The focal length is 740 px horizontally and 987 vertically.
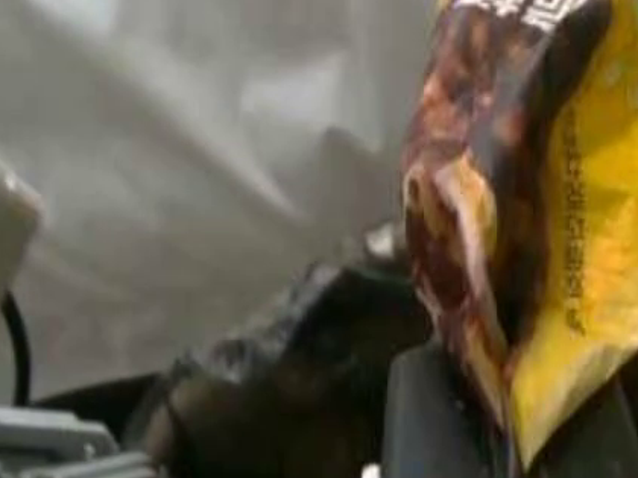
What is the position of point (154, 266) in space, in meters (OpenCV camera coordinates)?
(-0.084, 0.012, 0.398)

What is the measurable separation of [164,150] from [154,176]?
0.038 ft

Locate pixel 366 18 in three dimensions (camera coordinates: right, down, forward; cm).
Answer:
(2.4, -7.8, 36.1)

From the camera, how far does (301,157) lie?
378mm

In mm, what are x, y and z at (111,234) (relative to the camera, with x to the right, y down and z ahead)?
(-103, 0, 392)

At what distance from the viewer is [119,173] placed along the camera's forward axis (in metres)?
0.387

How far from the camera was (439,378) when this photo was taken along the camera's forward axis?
0.118 metres

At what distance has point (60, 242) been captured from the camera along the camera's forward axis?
391 mm

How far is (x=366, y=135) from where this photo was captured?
1.211ft

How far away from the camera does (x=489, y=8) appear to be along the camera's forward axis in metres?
0.120

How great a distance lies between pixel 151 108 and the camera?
382 mm

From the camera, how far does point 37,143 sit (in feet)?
1.253

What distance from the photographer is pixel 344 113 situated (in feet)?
1.213
